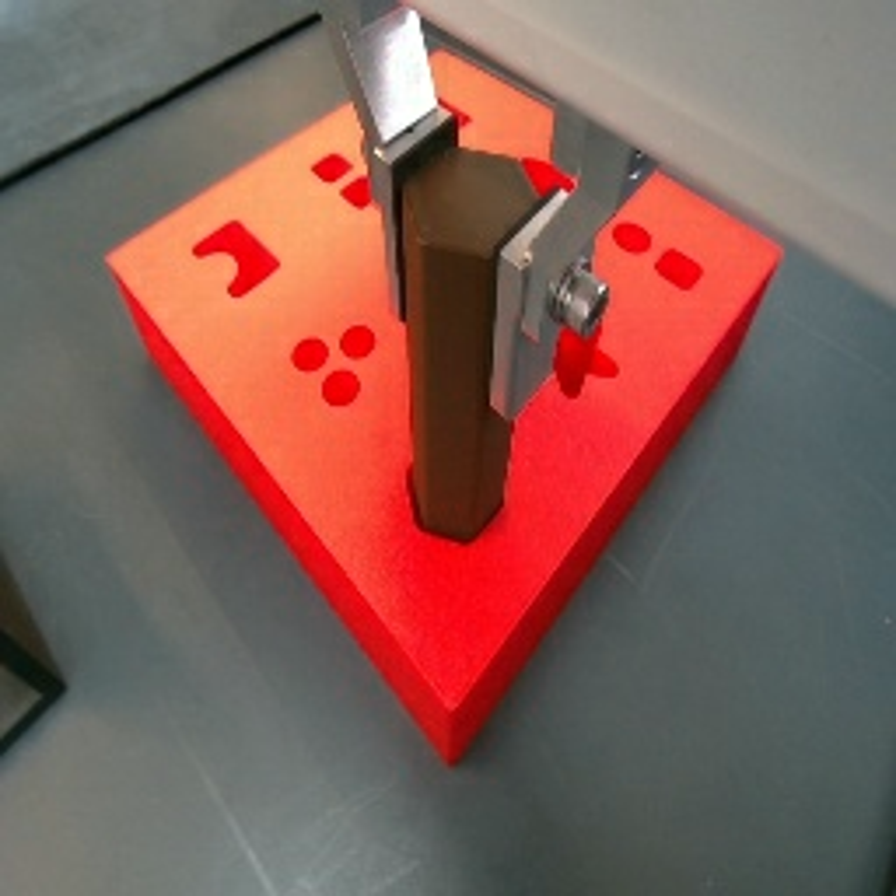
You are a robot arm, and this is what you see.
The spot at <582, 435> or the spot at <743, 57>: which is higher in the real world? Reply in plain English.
The spot at <743, 57> is higher.

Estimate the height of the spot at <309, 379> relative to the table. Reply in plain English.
It's 2.0 inches up.

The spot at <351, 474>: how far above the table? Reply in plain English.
Its height is 2.0 inches.

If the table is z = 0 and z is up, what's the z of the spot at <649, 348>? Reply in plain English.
Its height is 1.9 inches.

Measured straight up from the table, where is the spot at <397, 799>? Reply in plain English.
Its height is 0.0 inches.

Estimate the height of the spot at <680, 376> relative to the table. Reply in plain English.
Its height is 1.9 inches.

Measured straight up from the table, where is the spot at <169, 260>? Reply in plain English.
It's 2.0 inches up.

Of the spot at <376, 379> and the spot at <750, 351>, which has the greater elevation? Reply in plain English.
It's the spot at <376, 379>.

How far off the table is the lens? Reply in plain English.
It's 8.2 inches up.

